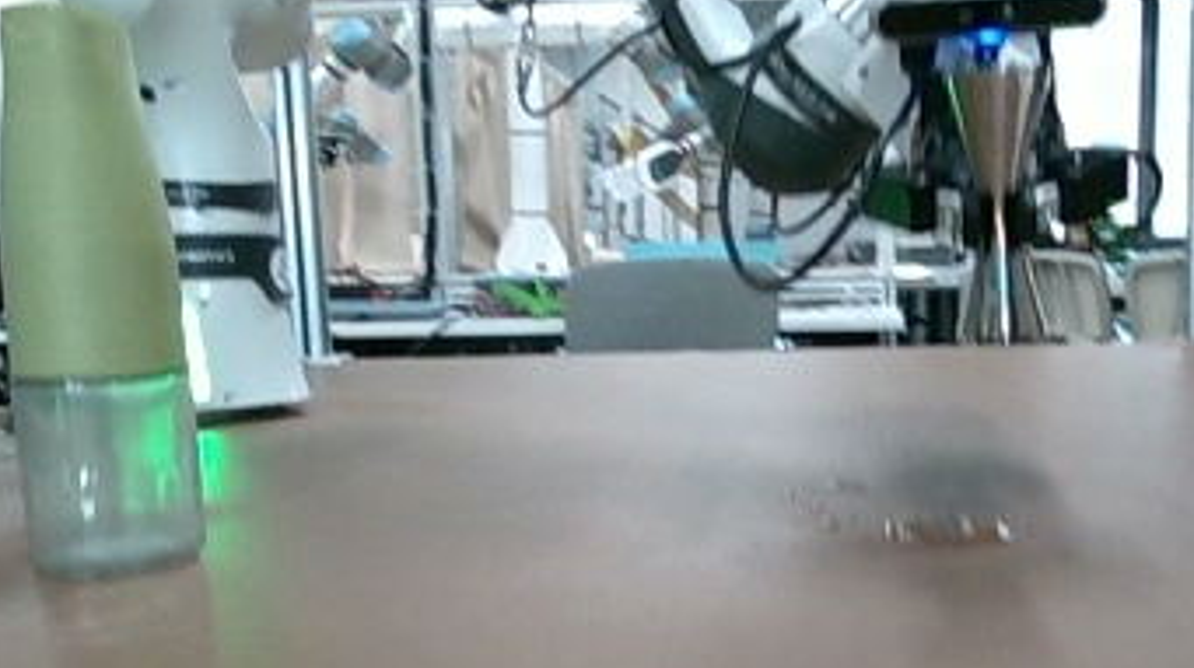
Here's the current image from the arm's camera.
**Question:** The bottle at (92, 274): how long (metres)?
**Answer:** 0.234 m

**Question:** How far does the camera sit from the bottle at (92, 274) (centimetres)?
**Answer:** 55.8 cm

